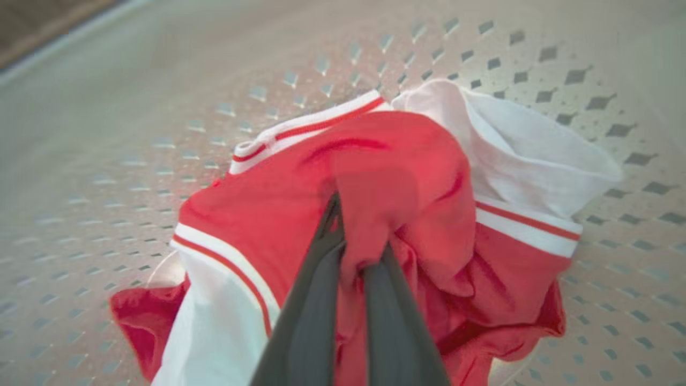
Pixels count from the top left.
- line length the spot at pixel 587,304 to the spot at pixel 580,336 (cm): 2.0
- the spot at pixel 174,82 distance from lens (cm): 13.7
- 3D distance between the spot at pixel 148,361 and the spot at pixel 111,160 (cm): 11.9
